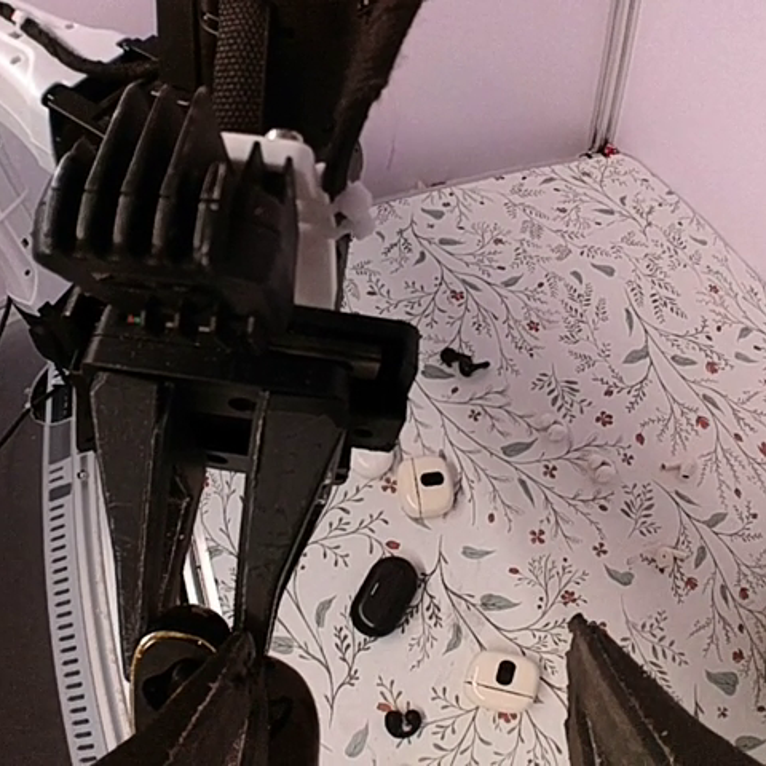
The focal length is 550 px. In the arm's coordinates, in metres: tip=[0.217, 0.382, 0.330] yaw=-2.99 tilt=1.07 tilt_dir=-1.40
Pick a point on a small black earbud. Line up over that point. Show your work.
Small black earbud: pixel (402, 725)
Where the gripper would land: (428, 707)
Gap right in the picture ≈ -0.019 m
Gap up in the picture ≈ -0.013 m
Picture right, in the arm's axes = (cos(yaw), sin(yaw)) = (cos(-2.99), sin(-2.99)) = (-0.989, -0.151)
Picture up, in the arm's axes = (-sin(yaw), cos(yaw)) = (0.151, -0.989)
Move = gap right × picture right + gap up × picture up = -0.019 × (-0.989, -0.151) + (-0.013) × (0.151, -0.989) = (0.017, 0.016) m
Goal = tip + move = (0.217, 0.382) + (0.017, 0.016) = (0.234, 0.398) m
Distance to move = √(0.017² + 0.016²) = 0.023 m
Lined up to begin with (within 0.02 m)? 0.023 ≥ 0.02, so no
